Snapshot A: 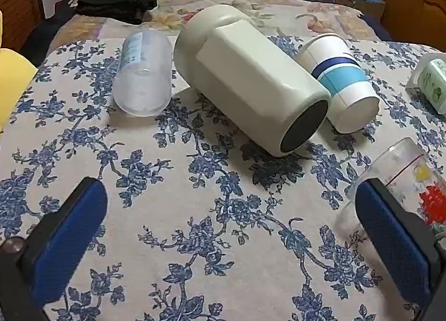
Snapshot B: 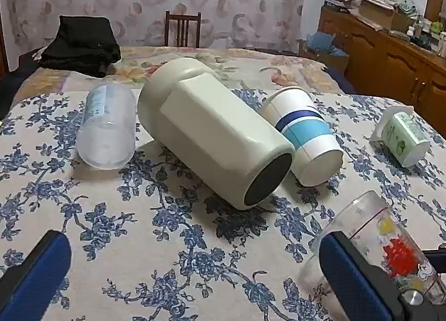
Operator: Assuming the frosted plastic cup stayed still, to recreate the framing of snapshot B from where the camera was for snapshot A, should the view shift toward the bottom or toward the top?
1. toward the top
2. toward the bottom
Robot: 1
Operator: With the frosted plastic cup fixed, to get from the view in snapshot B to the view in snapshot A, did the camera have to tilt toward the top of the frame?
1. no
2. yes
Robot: 1
